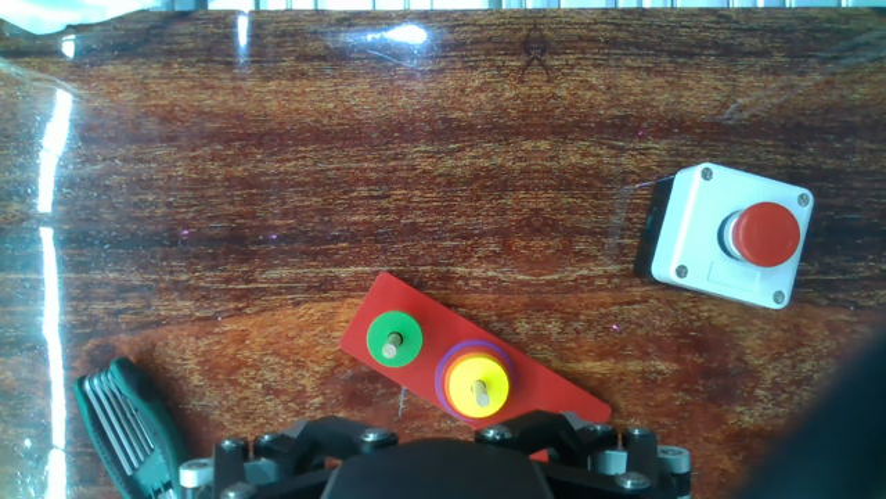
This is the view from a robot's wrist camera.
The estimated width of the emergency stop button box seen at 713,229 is 7.0 cm.
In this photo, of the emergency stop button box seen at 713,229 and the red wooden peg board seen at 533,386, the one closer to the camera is the emergency stop button box.
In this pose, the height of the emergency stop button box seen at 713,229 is 9.5 cm.
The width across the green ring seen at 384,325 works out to 3.4 cm.
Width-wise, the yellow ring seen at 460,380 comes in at 3.7 cm.
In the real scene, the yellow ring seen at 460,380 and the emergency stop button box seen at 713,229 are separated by 17.0 cm, point to point.
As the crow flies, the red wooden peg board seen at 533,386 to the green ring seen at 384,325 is 11.0 cm.
